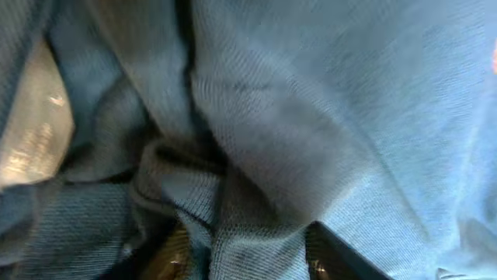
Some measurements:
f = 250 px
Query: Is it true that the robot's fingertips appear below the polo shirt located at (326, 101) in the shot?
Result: Yes.
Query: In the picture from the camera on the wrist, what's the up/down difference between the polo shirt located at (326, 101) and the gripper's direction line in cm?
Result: 4.1 cm up in the wrist view.
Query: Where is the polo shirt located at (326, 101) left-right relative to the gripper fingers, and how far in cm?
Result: 3.2 cm to the right, roughly.
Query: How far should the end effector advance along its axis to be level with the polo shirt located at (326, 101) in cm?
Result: Still 2.9 cm.
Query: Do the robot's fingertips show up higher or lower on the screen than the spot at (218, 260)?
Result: In the frame, the robot's fingertips appear higher than the spot at (218, 260).
